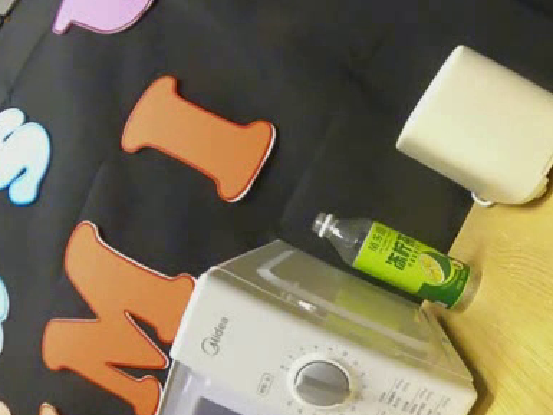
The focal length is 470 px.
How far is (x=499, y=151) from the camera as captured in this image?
1.163 ft

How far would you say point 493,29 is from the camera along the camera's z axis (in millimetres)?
681

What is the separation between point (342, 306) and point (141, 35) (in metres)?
0.76

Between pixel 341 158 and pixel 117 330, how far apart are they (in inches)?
21.39

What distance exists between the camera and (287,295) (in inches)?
13.03

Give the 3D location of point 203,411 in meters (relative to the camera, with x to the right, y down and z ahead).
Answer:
(-0.072, 0.181, 0.343)

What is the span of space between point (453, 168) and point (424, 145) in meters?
0.04

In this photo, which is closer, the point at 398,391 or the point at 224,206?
the point at 398,391

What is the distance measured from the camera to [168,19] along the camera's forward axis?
83.3 centimetres

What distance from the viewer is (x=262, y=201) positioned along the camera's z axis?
75.9 cm

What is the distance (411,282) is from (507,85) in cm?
23.9

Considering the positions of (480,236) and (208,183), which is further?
(208,183)

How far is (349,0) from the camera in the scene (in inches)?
29.36

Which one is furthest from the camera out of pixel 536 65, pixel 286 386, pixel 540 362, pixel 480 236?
pixel 536 65

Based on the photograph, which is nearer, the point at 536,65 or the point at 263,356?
the point at 263,356

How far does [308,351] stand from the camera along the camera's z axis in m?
0.29

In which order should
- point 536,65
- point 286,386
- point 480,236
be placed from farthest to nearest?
point 536,65
point 480,236
point 286,386

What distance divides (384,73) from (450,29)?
14.9cm

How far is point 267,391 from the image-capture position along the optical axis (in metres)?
0.29

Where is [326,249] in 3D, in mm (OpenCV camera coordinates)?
(80, 75, 730)

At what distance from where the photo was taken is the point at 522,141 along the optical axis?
348 mm

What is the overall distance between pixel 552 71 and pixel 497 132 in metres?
0.45

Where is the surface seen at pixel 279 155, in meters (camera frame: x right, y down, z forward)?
(0.002, -0.095, 0.756)
